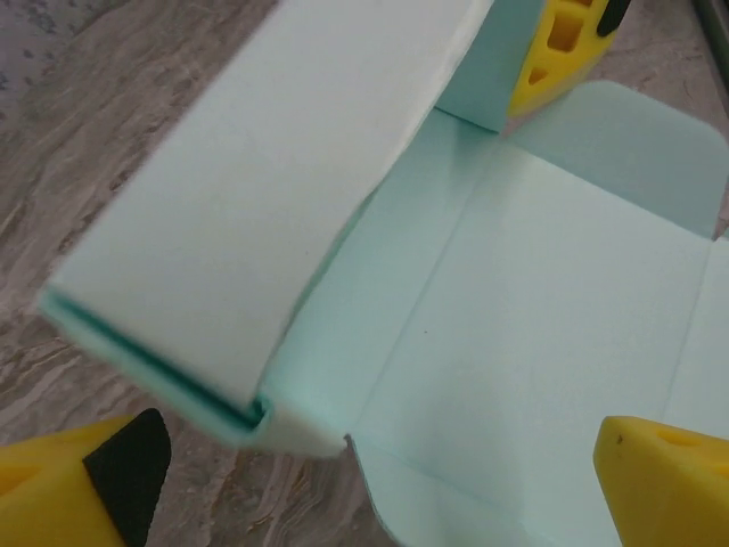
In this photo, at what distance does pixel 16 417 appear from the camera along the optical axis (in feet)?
0.970

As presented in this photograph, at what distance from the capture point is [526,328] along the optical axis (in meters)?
0.172

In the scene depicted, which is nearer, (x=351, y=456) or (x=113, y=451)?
(x=113, y=451)

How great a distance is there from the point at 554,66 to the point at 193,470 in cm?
26.7

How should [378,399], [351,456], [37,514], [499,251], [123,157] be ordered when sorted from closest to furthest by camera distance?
[37,514] < [378,399] < [499,251] < [351,456] < [123,157]

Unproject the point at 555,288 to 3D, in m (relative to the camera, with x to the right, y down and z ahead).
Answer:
(0.073, 0.006, 0.177)

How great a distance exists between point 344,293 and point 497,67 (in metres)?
0.098

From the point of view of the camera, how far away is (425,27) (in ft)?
0.280

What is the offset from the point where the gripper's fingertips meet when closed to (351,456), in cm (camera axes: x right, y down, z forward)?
(-1.1, 6.4, 15.0)

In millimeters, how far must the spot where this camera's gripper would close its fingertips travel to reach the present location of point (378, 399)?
68

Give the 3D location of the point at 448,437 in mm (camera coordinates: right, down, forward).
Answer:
(28, 57, 157)

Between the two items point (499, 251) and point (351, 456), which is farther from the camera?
point (351, 456)

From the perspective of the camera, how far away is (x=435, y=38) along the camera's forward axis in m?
0.084

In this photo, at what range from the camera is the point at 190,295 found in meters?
0.069

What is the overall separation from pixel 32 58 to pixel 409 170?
24.30 inches

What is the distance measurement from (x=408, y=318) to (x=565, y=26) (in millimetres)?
112

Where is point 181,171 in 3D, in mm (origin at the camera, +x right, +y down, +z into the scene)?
(-31, -17, 74)

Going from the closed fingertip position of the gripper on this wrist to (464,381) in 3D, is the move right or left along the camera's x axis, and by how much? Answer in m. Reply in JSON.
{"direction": "right", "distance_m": 0.033}

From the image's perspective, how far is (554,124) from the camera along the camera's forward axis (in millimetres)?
185

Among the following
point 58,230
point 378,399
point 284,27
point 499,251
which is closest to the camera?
point 284,27

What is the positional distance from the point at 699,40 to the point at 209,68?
45.8 cm

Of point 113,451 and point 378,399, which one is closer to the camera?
point 113,451

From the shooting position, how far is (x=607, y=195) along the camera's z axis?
0.189m

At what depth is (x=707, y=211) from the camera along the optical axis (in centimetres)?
18.2

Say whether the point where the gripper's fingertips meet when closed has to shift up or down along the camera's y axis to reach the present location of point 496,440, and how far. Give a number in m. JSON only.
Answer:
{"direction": "down", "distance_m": 0.024}

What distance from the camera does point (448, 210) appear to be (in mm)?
184

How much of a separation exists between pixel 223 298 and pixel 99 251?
2.1 cm
